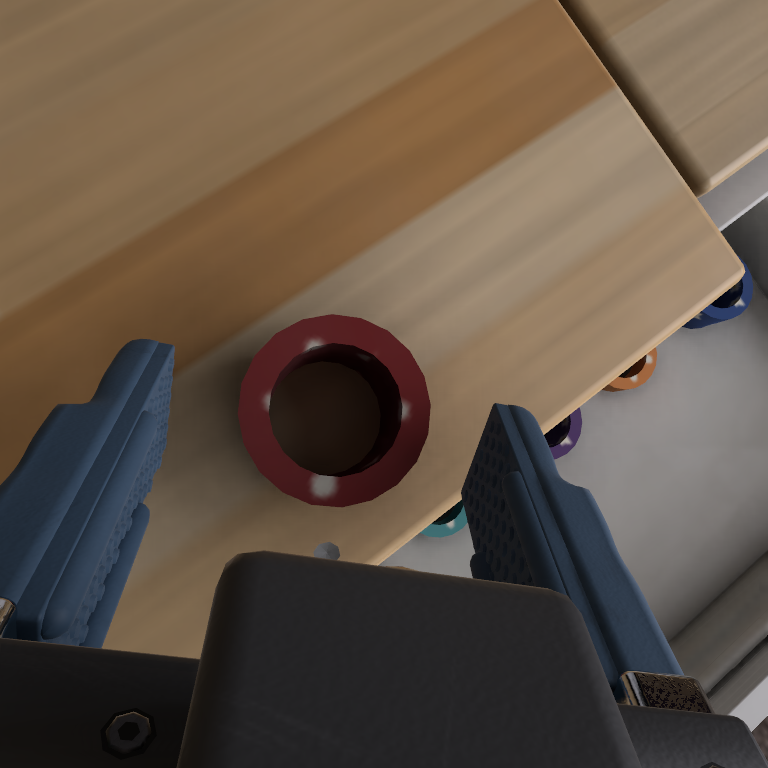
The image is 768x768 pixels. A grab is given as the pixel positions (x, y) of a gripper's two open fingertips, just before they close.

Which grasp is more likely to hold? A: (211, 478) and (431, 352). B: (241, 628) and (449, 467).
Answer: A

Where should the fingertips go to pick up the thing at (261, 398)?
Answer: [[257, 310], [398, 521]]

